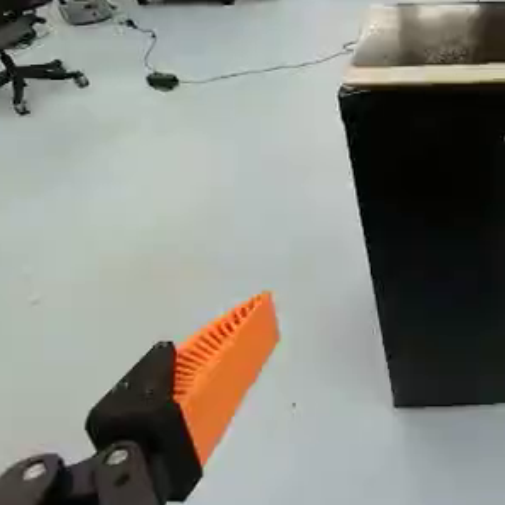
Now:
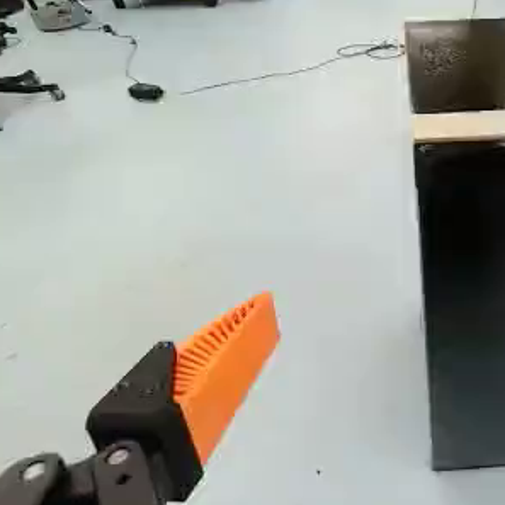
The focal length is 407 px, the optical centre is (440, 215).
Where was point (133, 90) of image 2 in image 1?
[150, 79]
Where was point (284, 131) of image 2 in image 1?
[288, 118]
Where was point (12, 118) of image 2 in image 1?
[40, 101]
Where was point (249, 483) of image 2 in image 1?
hidden
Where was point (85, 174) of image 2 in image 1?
[104, 152]
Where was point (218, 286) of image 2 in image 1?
[217, 250]
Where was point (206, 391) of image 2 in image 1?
on the gripper
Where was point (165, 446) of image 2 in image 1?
on the gripper
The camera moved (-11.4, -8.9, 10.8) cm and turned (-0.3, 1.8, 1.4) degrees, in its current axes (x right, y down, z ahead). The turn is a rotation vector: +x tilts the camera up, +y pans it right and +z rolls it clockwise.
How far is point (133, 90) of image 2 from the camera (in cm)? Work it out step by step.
In image 1: (150, 79)
Lens distortion: small
Without the rotation = (150, 79) rotated by (0.3, -1.8, -1.4) degrees = (126, 81)
Parallax in y = 81 - 90 = -9 px, too small to triangulate
Estimated depth: about 232.3 cm
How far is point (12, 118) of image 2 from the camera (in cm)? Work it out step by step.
In image 1: (40, 101)
Lens distortion: too large to triangulate
Estimated depth: about 218.3 cm
